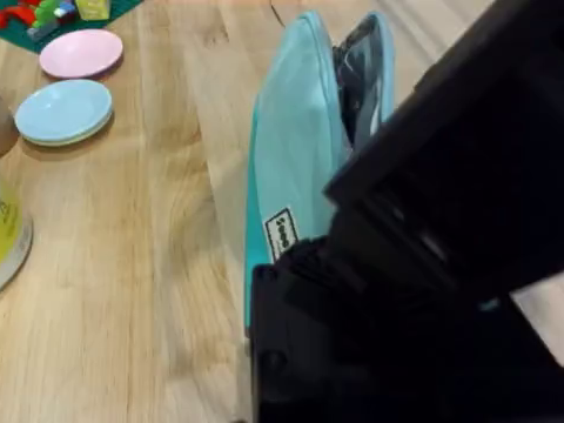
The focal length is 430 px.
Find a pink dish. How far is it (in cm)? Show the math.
Location: (81, 53)
Endpoints: (41, 61), (123, 47)
Span in pixels = sqrt((123 - 41)**2 + (61 - 47)**2) = 83 px
Actual span ~ 7.8 cm
Distance from the camera = focal length * actual span / span in pixels = 430 * 7.8 / 83 = 40.4 cm
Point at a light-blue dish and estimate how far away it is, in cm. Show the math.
Location: (66, 109)
Endpoints: (21, 133), (106, 88)
Span in pixels = sqrt((106 - 21)**2 + (133 - 88)**2) = 96 px
Actual span ~ 7.8 cm
Distance from the camera = focal length * actual span / span in pixels = 430 * 7.8 / 96 = 34.9 cm
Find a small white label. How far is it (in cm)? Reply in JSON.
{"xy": [280, 228], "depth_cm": 20.0}
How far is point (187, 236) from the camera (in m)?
0.29
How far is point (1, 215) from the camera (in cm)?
25.6
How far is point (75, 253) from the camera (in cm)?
28.6
